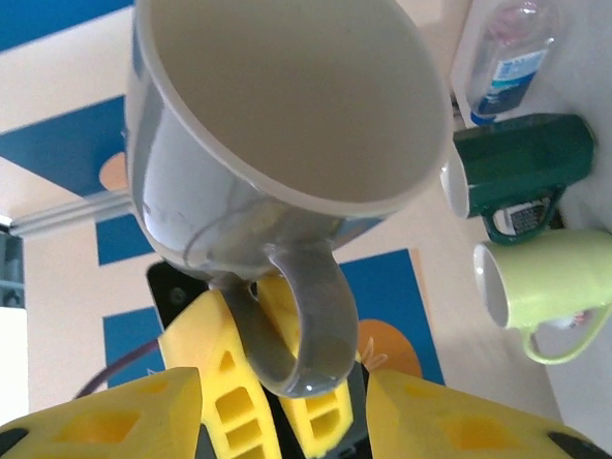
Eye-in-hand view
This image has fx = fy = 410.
If someone viewed this photo upside down, would the light green mug near (545, 284) look lower than the dark green mug near (514, 165) to them?
a) no
b) yes
a

If the gripper moved sideways into the dark green mug near (514, 165), which side of the gripper, right or left, would lead into the contact, as the camera sees it?
a) right
b) left
a

Which gripper side, right or left, should face the light green mug near (545, 284) for a sideways push, as the camera sees it?
a) right
b) left
a

